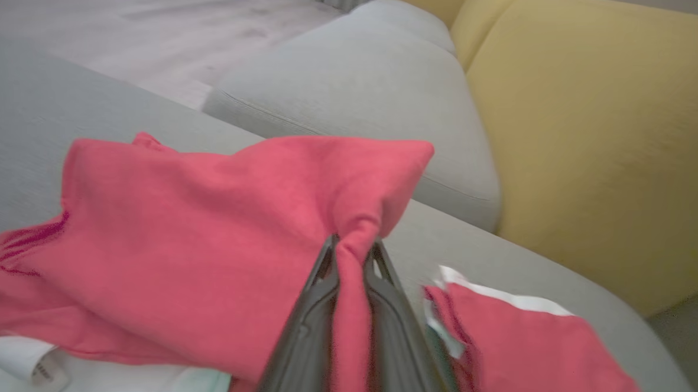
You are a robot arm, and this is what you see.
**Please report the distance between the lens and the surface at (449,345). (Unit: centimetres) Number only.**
17.5

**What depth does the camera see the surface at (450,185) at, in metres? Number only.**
0.480

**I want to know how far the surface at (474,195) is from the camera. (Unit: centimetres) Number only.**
49.1

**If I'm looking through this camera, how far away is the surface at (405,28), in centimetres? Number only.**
135.4

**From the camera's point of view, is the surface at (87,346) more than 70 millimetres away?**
yes

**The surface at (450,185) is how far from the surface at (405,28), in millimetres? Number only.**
1141

